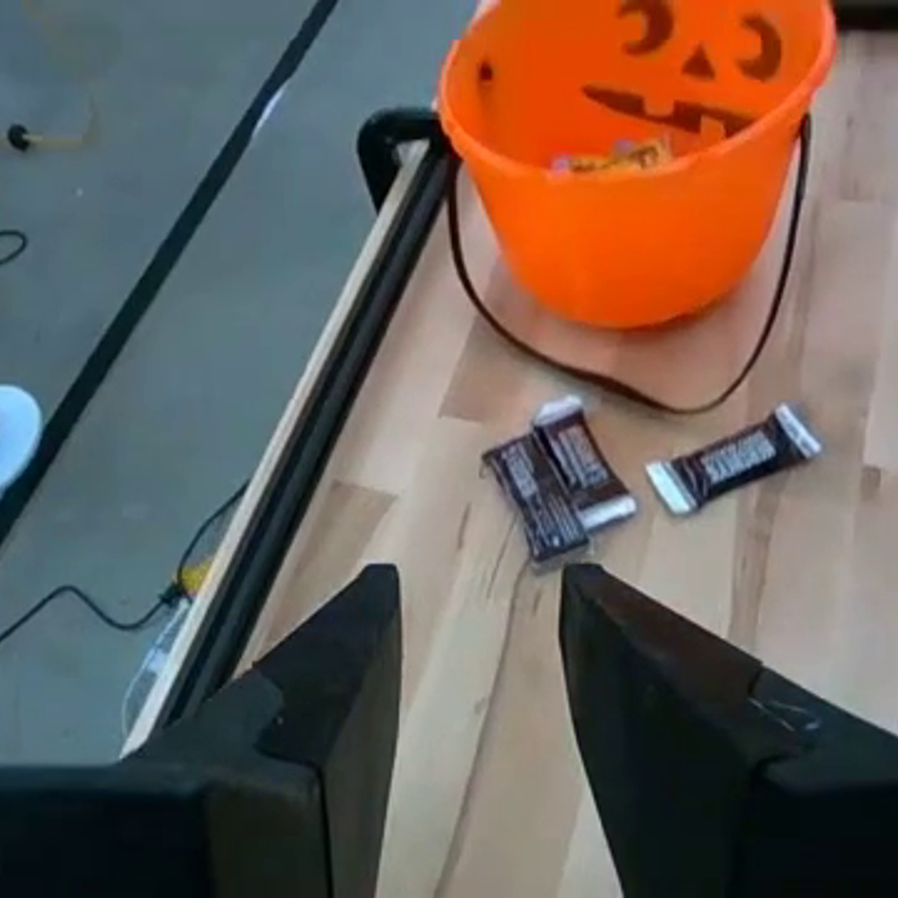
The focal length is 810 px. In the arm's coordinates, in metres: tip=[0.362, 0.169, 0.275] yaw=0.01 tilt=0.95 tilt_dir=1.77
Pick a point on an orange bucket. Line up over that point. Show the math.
Orange bucket: pixel (577, 76)
Spot straight below the gripper: (610, 853)
Offset right in the image ≈ 0.041 m, ignoring height (the point only appears left of the landing spot because of the viewpoint)
Offset up in the image ≈ 0.398 m
Image right, in the arm's axes = (cos(yaw), sin(yaw)) = (cos(0.01), sin(0.01)) = (1.000, 0.010)
Image up, in the arm's axes = (-sin(yaw), cos(yaw)) = (-0.010, 1.000)
Move = offset right * image right + offset up * image up = 0.041 * (1.000, 0.010) + 0.398 * (-0.010, 1.000) = (0.037, 0.398) m
Goal = tip + move = (0.362, 0.169) + (0.037, 0.398) = (0.399, 0.567) m
Length of the move = sqrt(0.037^2 + 0.398^2) = 0.400 m
Lined up already (within 0.02 m)? 0.400 >= 0.02, so no
